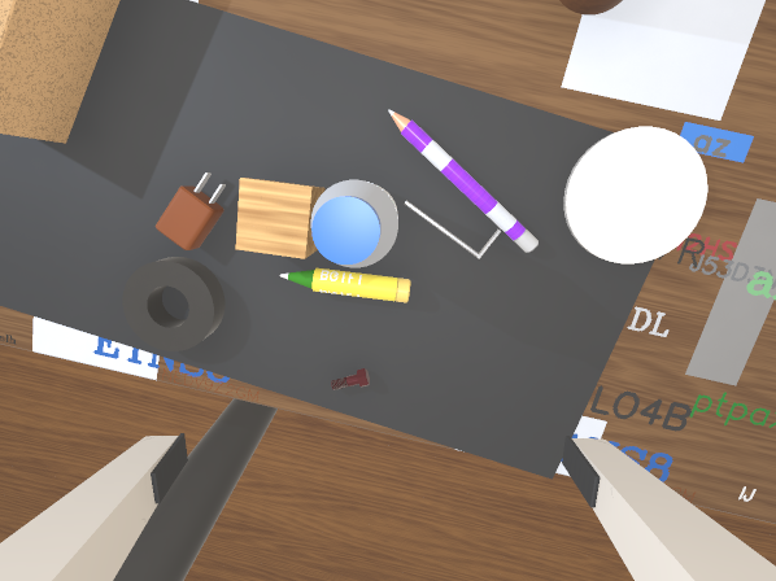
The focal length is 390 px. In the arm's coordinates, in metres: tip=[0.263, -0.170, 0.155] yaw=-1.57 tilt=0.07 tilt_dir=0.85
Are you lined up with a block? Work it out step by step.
Block: pixel (275, 217)
Spot straight below the gripper: (388, 288)
Gap right in the picture ≈ -0.070 m
Gap up in the picture ≈ 0.051 m
Picture right, in the arm's axes = (cos(yaw), sin(yaw)) = (cos(-1.57), sin(-1.57)) = (0.001, -1.000)
Picture up, in the arm's axes = (-sin(yaw), cos(yaw)) = (1.000, 0.001)
Move = gap right × picture right + gap up × picture up = -0.070 × (0.001, -1.000) + 0.051 × (1.000, 0.001) = (0.051, 0.070) m
Target = tip + move = (0.263, -0.170) + (0.051, 0.070) = (0.314, -0.100) m
Distance to move = √(0.051² + 0.070²) = 0.087 m
Lined up (within 0.02 m)? 0.087 ≥ 0.02, so no
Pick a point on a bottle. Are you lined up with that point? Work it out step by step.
Bottle: pixel (354, 223)
Spot straight below the gripper: (388, 288)
Gap right in the picture ≈ -0.013 m
Gap up in the picture ≈ 0.053 m
Picture right, in the arm's axes = (cos(yaw), sin(yaw)) = (cos(-1.57), sin(-1.57)) = (0.001, -1.000)
Picture up, in the arm's axes = (-sin(yaw), cos(yaw)) = (1.000, 0.001)
Move = gap right × picture right + gap up × picture up = -0.013 × (0.001, -1.000) + 0.053 × (1.000, 0.001) = (0.053, 0.013) m
Target = tip + move = (0.263, -0.170) + (0.053, 0.013) = (0.316, -0.157) m
Distance to move = √(0.053² + 0.013²) = 0.055 m
Lined up (within 0.02 m)? 0.055 ≥ 0.02, so no
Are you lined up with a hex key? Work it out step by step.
Hex key: pixel (450, 235)
Spot straight below the gripper: (388, 288)
Gap right in the picture ≈ 0.045 m
Gap up in the picture ≈ 0.037 m
Picture right, in the arm's axes = (cos(yaw), sin(yaw)) = (cos(-1.57), sin(-1.57)) = (0.001, -1.000)
Picture up, in the arm's axes = (-sin(yaw), cos(yaw)) = (1.000, 0.001)
Move = gap right × picture right + gap up × picture up = 0.045 × (0.001, -1.000) + 0.037 × (1.000, 0.001) = (0.037, -0.045) m
Target = tip + move = (0.263, -0.170) + (0.037, -0.045) = (0.300, -0.215) m
Distance to move = √(0.037² + (-0.045)²) = 0.058 m
Lined up (within 0.02 m)? 0.058 ≥ 0.02, so no
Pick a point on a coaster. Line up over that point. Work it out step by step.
Coaster: pixel (635, 195)
Spot straight below the gripper: (388, 288)
Gap right in the picture ≈ 0.167 m
Gap up in the picture ≈ 0.065 m
Picture right, in the arm's axes = (cos(yaw), sin(yaw)) = (cos(-1.57), sin(-1.57)) = (0.001, -1.000)
Picture up, in the arm's axes = (-sin(yaw), cos(yaw)) = (1.000, 0.001)
Move = gap right × picture right + gap up × picture up = 0.167 × (0.001, -1.000) + 0.065 × (1.000, 0.001) = (0.065, -0.167) m
Target = tip + move = (0.263, -0.170) + (0.065, -0.167) = (0.328, -0.337) m
Distance to move = √(0.065² + (-0.167)²) = 0.179 m
Lined up before moving (within 0.02 m)? 0.179 ≥ 0.02, so no
